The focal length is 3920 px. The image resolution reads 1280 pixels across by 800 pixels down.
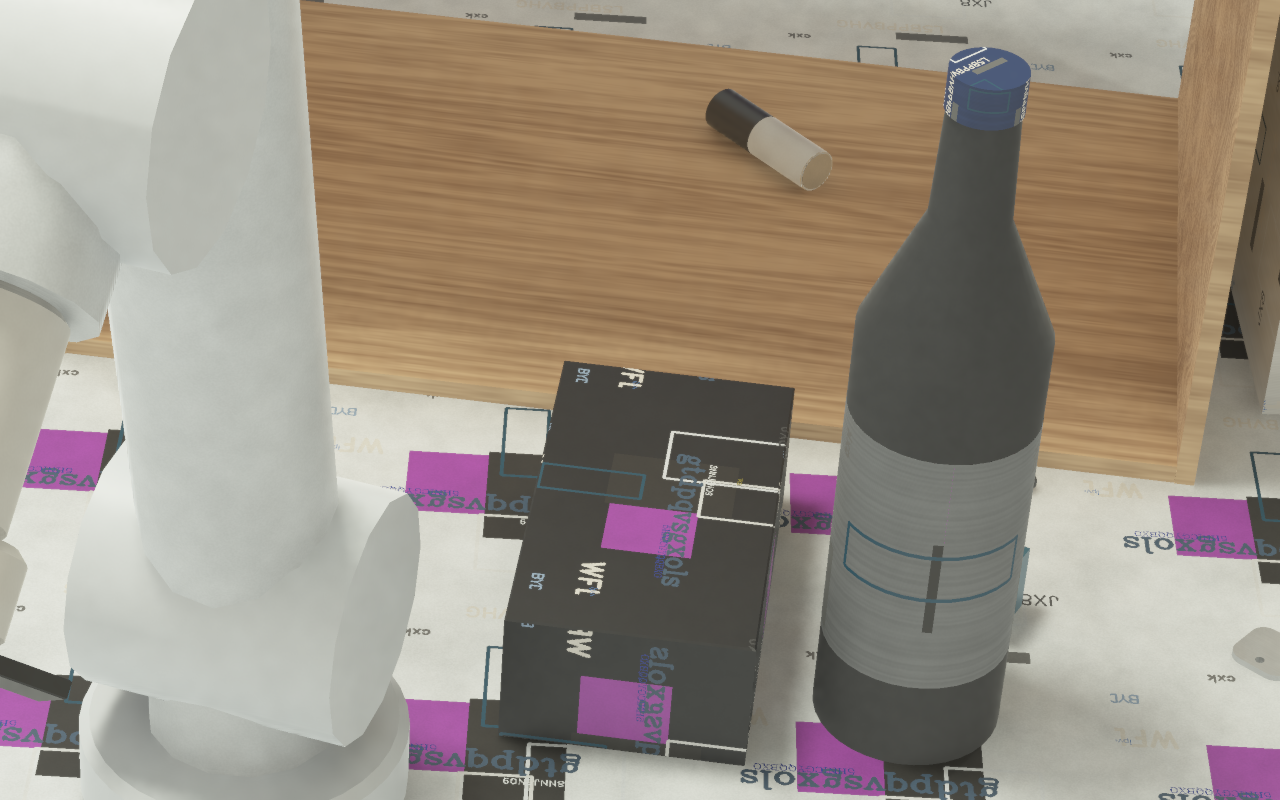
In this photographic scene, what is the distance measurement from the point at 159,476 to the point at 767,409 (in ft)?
1.140

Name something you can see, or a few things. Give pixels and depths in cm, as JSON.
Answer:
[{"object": "box", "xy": [647, 564], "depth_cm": 156.1}]

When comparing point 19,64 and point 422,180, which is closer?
point 19,64

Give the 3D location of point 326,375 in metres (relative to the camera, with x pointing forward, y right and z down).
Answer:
(1.391, -0.111, -0.009)

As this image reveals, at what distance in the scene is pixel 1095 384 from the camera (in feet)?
5.808

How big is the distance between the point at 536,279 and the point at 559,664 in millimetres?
316

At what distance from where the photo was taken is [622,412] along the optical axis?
1.643 metres

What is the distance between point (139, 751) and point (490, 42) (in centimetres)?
59.2

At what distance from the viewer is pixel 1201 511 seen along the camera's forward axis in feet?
5.619

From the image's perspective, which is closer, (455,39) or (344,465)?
(344,465)

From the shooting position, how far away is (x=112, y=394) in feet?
5.685

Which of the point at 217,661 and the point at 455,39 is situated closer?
the point at 217,661

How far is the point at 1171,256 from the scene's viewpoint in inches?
73.20

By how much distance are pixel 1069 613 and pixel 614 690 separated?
0.220 metres

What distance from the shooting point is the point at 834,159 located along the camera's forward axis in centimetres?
191.0

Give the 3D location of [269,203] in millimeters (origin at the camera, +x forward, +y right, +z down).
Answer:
(1294, -122, -65)

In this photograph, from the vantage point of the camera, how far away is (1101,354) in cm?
179.0

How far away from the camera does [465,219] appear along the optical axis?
1.847 metres
